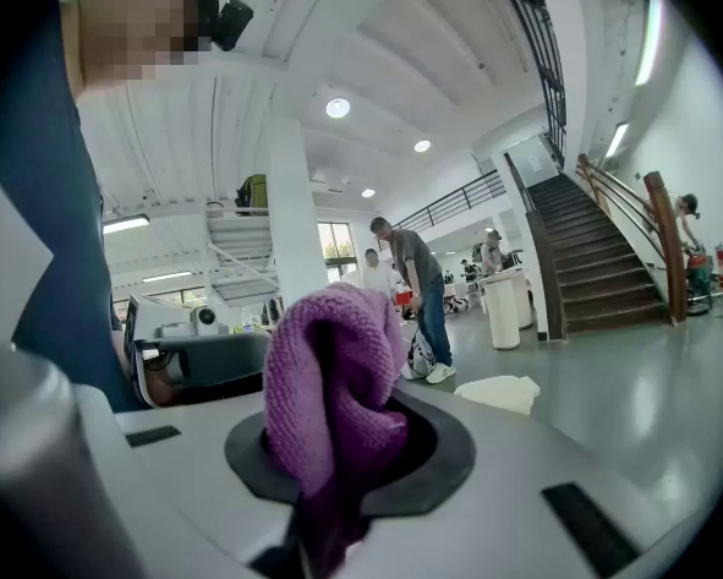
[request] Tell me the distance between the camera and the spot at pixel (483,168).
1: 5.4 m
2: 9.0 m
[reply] 1
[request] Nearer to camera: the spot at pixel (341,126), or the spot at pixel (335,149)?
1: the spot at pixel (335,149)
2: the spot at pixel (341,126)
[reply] 2
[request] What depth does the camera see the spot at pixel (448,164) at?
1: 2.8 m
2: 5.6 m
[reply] 2
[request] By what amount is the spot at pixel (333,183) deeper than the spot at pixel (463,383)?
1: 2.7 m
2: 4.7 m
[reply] 2
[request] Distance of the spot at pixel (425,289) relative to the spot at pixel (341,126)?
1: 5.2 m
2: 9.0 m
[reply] 1
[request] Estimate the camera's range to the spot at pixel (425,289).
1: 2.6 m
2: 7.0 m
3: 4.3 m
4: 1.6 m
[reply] 4
